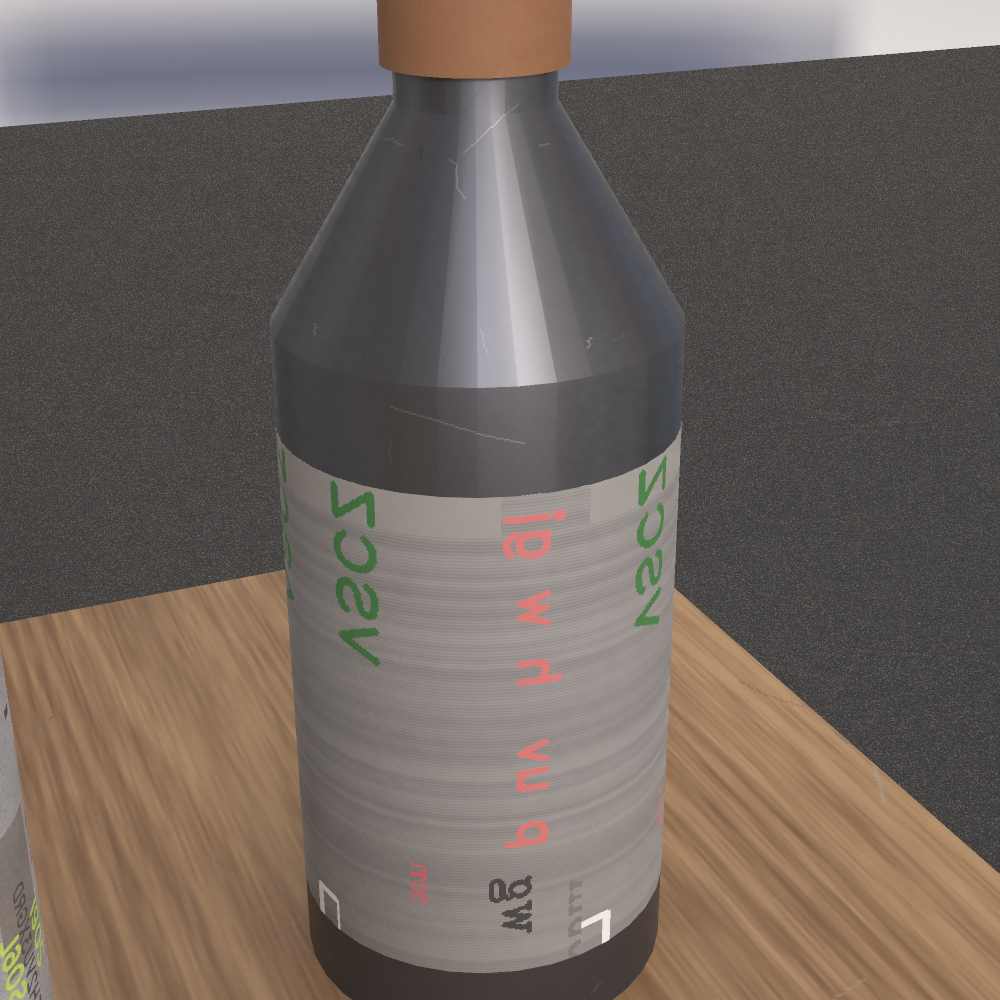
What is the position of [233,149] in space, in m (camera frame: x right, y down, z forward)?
(-0.679, -0.893, 4.086)

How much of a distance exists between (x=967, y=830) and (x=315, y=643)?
4.295ft

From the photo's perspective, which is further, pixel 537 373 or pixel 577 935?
pixel 577 935

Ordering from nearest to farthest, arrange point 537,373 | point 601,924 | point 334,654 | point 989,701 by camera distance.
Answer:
point 537,373, point 334,654, point 601,924, point 989,701

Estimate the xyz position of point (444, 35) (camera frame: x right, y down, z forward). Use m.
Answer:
(-0.008, -0.068, 0.234)

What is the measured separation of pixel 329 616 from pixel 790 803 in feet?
0.45

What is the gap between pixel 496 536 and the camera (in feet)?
0.81

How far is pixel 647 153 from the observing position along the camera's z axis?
4.02m

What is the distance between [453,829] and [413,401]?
0.08 metres

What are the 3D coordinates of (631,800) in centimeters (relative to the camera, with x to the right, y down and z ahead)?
(2.3, 5.3, 28.1)

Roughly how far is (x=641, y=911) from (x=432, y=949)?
41 mm

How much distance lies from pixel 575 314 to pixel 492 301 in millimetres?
13

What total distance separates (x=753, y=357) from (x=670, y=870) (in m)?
2.36

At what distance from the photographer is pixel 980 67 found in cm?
514.1

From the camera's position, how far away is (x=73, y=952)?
0.31 meters

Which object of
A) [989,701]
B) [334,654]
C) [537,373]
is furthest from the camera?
[989,701]

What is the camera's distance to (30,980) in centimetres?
26.2

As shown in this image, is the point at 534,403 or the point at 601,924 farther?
the point at 601,924

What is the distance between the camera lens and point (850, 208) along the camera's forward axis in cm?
351.6

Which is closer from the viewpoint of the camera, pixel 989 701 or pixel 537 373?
pixel 537 373

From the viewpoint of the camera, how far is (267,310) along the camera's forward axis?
9.429ft

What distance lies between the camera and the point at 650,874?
0.30 m

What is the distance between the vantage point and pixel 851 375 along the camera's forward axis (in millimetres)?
2555
